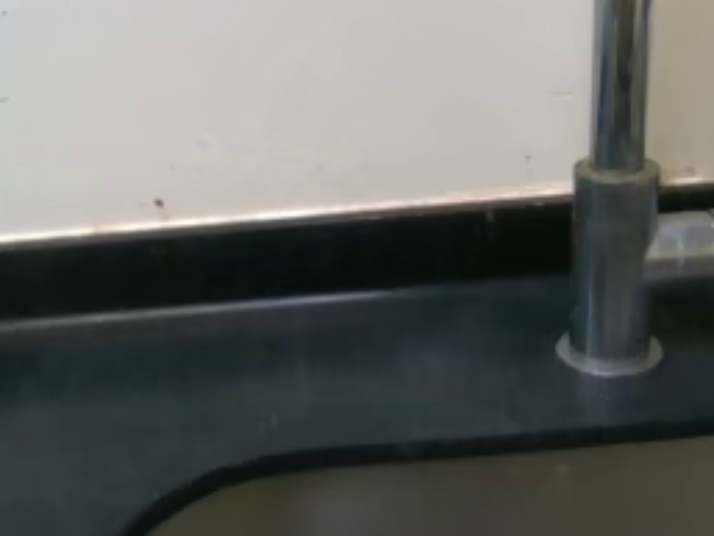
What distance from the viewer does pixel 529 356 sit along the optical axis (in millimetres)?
430

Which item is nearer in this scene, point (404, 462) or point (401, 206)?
point (404, 462)

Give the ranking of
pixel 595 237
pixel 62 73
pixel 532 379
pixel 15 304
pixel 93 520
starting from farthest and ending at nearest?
pixel 15 304 > pixel 62 73 > pixel 532 379 > pixel 595 237 > pixel 93 520

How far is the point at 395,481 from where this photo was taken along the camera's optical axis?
0.382 meters

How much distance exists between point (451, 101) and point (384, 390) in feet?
0.520

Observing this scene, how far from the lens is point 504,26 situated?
460 mm

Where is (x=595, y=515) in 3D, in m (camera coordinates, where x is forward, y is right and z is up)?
(0.388, 0.103, -0.106)

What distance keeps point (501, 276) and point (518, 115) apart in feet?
0.284

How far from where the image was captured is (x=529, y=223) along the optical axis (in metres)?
0.484

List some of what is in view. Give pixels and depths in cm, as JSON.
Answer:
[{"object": "tap", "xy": [618, 84], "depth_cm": 36.6}]

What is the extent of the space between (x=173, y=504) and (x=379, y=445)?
0.087m

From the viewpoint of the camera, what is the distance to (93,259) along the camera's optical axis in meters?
0.491

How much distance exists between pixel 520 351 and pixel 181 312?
0.616ft

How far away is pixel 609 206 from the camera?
1.241 ft

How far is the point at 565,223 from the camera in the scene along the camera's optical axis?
484 millimetres

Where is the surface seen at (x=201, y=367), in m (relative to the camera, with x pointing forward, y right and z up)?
(0.449, -0.077, -0.049)

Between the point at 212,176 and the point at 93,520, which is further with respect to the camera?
the point at 212,176

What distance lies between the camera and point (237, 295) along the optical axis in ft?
1.639
